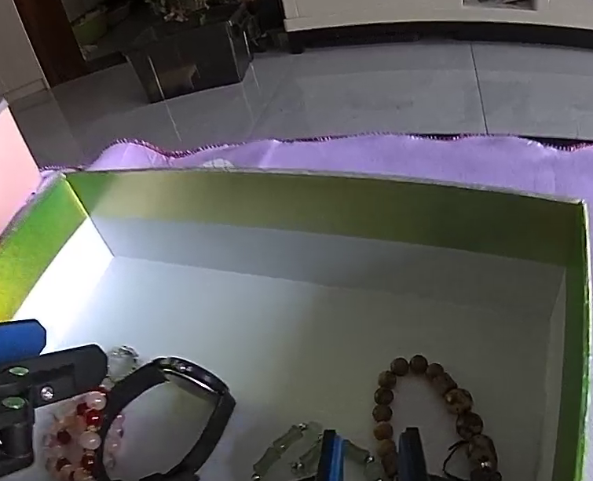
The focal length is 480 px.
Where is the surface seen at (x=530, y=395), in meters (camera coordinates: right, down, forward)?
(0.097, 0.063, 0.177)

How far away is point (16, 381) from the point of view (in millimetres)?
134

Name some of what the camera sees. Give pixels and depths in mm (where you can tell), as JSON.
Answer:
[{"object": "black watch", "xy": [181, 431], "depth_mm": 207}, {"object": "brown bead bracelet", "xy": [444, 416]}]

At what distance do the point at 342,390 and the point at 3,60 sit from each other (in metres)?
2.848

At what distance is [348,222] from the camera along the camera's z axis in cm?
21.1

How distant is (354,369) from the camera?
20.9cm

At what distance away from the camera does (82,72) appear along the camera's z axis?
7.811ft

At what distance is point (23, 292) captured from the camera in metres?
0.245

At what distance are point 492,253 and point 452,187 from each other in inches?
1.40

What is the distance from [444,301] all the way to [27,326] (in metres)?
0.197

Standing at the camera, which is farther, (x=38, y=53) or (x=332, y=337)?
(x=38, y=53)

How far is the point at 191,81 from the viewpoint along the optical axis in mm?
1596

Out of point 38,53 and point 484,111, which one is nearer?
point 484,111

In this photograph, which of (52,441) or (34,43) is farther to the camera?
(34,43)

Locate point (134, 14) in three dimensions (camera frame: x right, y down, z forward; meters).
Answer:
(-1.153, -1.583, 2.965)

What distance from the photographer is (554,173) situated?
28.2 centimetres

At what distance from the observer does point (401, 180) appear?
0.605 ft

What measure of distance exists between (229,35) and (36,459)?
1473mm
